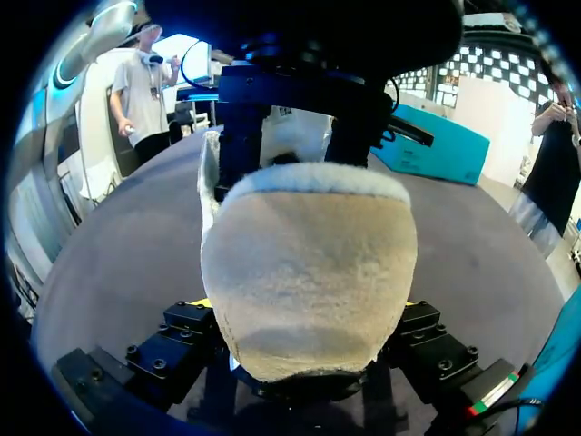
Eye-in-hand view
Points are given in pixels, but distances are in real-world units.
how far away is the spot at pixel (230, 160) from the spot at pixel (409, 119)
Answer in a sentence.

A string stretched from the spot at pixel (409, 119) to the spot at pixel (230, 160) would measure 33cm.

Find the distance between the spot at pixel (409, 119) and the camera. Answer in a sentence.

The distance from the camera to the spot at pixel (409, 119) is 27cm.

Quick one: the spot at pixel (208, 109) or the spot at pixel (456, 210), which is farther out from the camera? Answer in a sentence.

Of the spot at pixel (456, 210) and the spot at pixel (208, 109), the more remote from the camera is the spot at pixel (208, 109).

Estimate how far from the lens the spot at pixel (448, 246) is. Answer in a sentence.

In this image, the depth of the spot at pixel (448, 246) is roughly 18cm.

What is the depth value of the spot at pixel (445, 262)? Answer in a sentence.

The range from the camera to the spot at pixel (445, 262) is 16cm.

